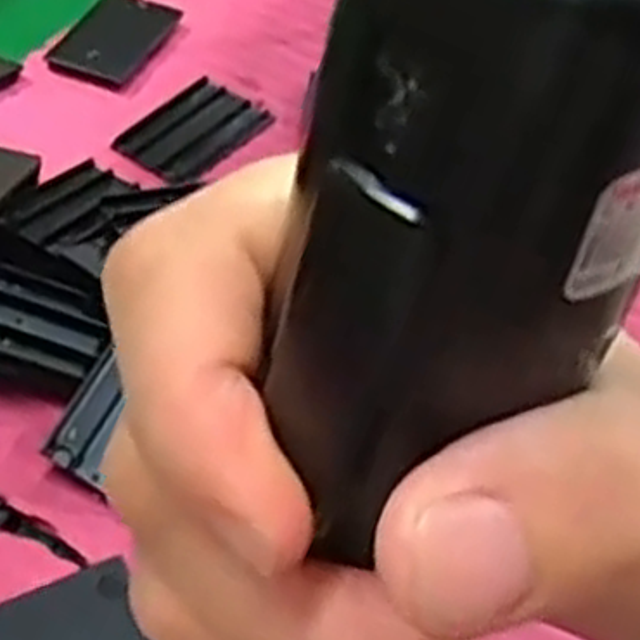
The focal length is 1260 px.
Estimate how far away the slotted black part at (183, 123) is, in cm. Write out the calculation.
Edges: (113, 148), (272, 117)
Real span ≈ 6.2 cm
Span in the image = √((272 - 113)² + (148 - 117)²) = 162 px
Distance from the camera = focal length · real span / span in the image = 1260 · 6.2 / 162 = 48.2 cm
